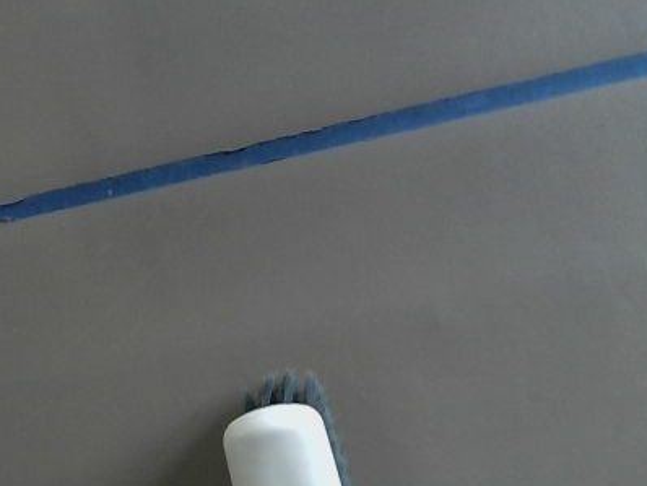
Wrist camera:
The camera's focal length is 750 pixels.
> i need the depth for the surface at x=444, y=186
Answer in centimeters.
33.1
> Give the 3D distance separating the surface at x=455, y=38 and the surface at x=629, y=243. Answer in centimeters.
11.4
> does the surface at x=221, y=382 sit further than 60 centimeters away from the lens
no
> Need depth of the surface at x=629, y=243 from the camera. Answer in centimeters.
32.6
